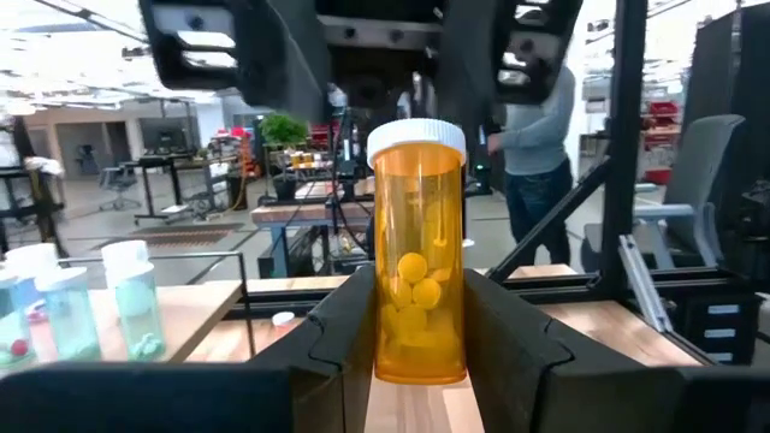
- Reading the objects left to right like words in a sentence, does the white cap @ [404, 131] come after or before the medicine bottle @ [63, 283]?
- after
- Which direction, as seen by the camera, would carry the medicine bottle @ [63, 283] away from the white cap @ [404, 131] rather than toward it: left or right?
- left
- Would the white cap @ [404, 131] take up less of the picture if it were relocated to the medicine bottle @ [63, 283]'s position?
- yes
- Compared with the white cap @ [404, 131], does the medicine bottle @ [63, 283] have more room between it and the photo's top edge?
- yes
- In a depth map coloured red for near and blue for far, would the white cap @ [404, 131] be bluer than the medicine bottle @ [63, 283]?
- no
